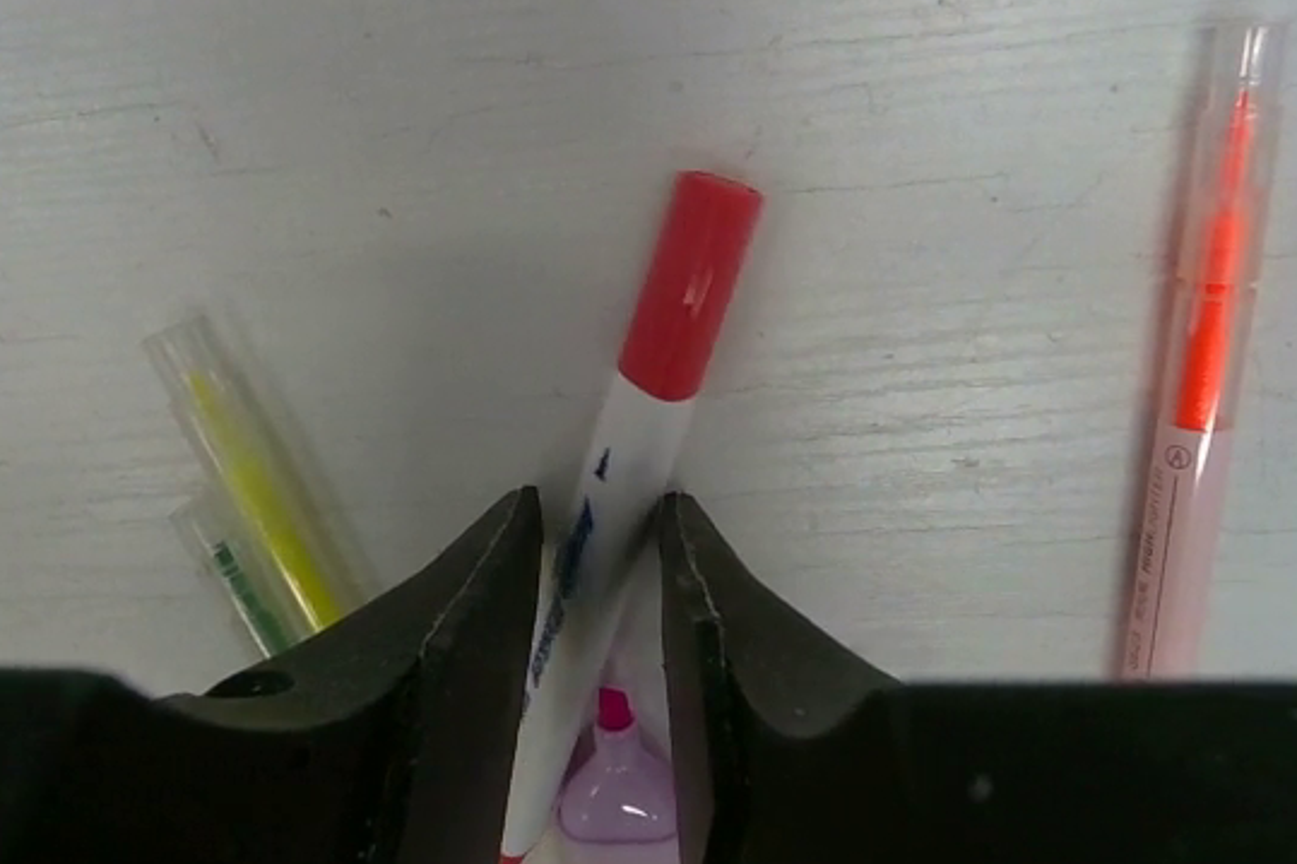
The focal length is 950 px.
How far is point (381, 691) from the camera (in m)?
0.072
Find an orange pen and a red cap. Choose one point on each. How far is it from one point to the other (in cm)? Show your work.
Orange pen: at (1240, 121), depth ≈ 12.6 cm
Red cap: at (711, 225), depth ≈ 12.9 cm
Difference across the image ≈ 7.3 cm
Depth difference = 12.9 − 12.6 = 0.3 cm
Distance = √(difference across the image² + depth difference²) = √(7.3² + 0.3²) = 7.3 cm
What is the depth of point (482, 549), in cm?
11.8
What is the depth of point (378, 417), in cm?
14.6
